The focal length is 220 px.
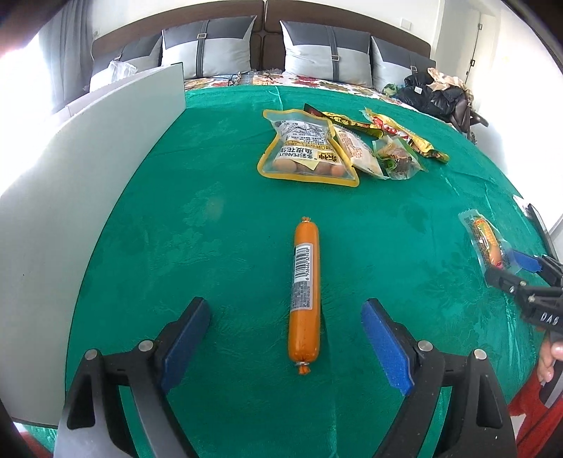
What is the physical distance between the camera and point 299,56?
0.89 m

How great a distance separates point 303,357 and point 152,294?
9.9cm

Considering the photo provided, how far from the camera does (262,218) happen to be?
0.17m

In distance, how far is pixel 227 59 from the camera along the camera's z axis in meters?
0.84

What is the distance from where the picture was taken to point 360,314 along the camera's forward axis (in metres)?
0.12

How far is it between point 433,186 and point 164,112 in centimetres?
39.0

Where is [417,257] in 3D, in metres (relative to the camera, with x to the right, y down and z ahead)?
(0.109, 0.012, 0.154)

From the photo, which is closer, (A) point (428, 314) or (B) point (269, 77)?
(A) point (428, 314)

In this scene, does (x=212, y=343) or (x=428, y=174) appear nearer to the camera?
(x=212, y=343)

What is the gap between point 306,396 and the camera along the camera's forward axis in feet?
0.30

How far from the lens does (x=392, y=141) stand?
23.2cm

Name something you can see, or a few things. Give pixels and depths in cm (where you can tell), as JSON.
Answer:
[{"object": "green-edged pack", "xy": [398, 159], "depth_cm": 21.1}, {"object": "orange sausage stick", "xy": [304, 292], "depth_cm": 11.3}, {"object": "green cloth", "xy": [218, 218], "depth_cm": 16.2}, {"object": "corn sausage", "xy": [487, 241]}, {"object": "white board", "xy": [88, 169]}, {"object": "yellow-edged peanut pouch", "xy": [306, 155], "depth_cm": 19.1}]

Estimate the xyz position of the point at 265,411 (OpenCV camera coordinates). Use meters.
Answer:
(-0.009, 0.086, 0.086)

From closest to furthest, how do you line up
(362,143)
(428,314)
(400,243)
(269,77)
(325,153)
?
1. (428,314)
2. (400,243)
3. (325,153)
4. (362,143)
5. (269,77)

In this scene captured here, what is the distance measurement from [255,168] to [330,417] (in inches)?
8.34

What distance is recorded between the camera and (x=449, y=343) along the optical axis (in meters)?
0.11

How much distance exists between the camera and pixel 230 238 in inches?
5.96

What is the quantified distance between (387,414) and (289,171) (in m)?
0.20
